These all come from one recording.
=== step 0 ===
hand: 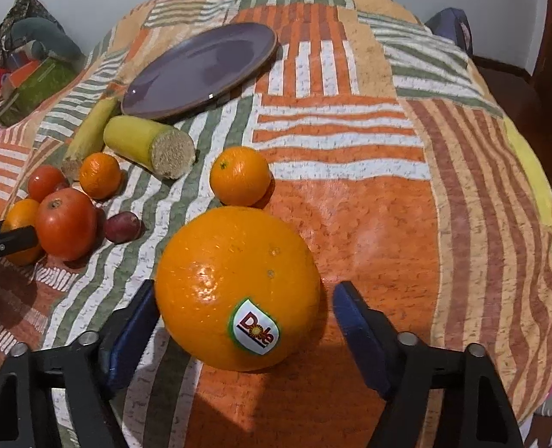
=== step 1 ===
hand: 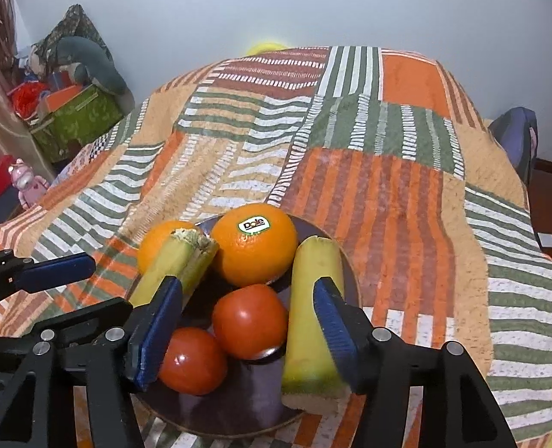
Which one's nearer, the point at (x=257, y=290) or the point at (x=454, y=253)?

The point at (x=257, y=290)

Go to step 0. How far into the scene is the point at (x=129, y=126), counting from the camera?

About 17.9 cm

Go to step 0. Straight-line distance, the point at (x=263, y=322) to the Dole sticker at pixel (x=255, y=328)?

About 0.3 cm

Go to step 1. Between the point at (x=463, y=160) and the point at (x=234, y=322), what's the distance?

About 31.1 cm

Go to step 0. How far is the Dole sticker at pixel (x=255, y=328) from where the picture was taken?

About 7.8 cm

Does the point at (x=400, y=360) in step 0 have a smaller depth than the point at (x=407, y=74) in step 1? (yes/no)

Yes

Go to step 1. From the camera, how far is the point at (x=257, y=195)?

About 28.2 cm

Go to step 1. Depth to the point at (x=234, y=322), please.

About 14.6 cm

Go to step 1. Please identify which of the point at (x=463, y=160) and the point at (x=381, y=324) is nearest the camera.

The point at (x=381, y=324)

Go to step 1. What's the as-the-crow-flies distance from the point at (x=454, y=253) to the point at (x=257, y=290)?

About 16.4 cm

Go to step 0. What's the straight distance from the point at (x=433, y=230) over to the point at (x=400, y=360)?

About 8.1 cm

